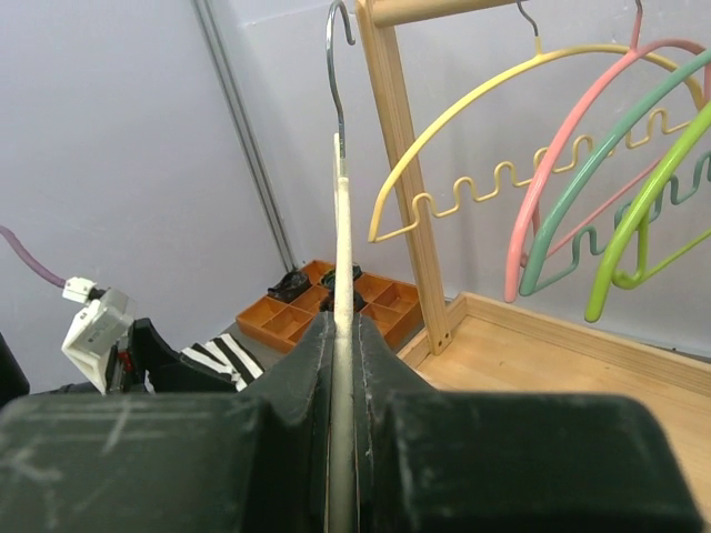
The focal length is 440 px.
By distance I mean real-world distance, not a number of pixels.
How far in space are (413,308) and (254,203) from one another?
1.637 ft

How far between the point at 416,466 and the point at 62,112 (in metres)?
0.930

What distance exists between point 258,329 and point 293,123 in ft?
1.475

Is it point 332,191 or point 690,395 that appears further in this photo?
point 332,191

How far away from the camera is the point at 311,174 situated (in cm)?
100.0

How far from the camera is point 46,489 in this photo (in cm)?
3.0

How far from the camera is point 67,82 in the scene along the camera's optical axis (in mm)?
752

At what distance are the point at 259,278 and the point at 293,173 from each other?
29.7 centimetres

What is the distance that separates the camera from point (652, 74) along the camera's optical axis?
1.808 feet

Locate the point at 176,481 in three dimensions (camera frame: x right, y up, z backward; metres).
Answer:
(-0.012, -0.015, -0.030)

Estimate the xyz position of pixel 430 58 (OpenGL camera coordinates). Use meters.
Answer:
(0.132, 0.347, -0.706)

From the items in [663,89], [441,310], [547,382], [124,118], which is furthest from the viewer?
[124,118]

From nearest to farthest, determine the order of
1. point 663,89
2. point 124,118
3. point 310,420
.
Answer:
point 310,420, point 663,89, point 124,118

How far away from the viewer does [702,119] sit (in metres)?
0.279

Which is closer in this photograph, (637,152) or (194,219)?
(637,152)

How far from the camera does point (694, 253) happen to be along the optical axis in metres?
0.631

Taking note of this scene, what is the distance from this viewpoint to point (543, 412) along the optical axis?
0.108ft

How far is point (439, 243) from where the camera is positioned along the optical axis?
899 mm

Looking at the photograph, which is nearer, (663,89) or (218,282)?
(663,89)

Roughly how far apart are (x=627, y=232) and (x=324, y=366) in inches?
10.30

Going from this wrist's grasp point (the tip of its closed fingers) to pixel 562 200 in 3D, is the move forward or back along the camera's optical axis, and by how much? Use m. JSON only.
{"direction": "forward", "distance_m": 0.155}

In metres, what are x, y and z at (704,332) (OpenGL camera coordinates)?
(0.562, -0.097, -0.682)

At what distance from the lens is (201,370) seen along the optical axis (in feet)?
1.453

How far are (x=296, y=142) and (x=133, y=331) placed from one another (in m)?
0.679

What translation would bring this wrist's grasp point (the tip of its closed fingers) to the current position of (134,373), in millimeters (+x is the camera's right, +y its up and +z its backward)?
(-186, -72, -230)

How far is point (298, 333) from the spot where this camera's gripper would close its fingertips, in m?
0.754

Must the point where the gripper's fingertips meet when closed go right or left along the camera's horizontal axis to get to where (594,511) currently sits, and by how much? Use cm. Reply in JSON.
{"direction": "right", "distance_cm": 1.8}
